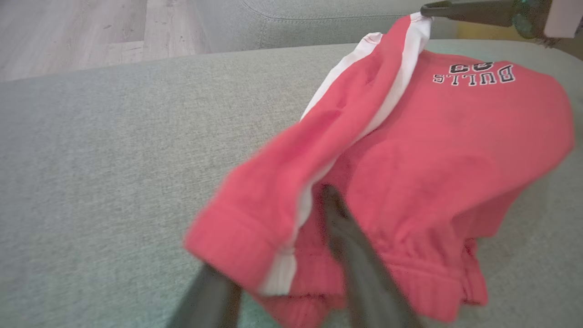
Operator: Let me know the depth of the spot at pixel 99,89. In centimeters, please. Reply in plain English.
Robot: About 17.6 centimeters from the camera.
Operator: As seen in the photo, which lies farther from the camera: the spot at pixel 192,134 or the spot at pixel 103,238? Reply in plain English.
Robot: I think the spot at pixel 192,134.
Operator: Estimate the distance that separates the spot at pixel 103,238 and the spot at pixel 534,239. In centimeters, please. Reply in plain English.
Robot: About 24.9 centimeters.
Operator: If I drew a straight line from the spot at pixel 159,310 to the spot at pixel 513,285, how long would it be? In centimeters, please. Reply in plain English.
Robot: 18.1 centimeters or so.
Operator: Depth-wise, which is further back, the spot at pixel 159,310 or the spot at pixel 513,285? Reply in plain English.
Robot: the spot at pixel 513,285
